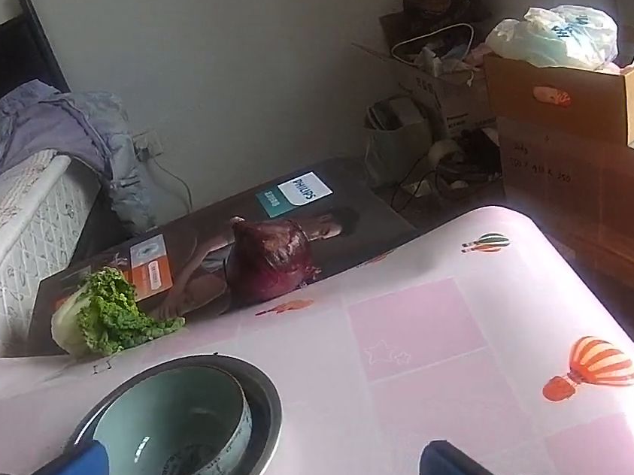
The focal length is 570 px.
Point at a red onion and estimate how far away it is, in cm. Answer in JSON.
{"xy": [268, 260], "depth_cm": 61.3}
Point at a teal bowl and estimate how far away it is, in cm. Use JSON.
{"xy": [177, 434], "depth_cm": 41.8}
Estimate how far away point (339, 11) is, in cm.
154.0
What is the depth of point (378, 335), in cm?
47.2
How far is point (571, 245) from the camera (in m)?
0.96
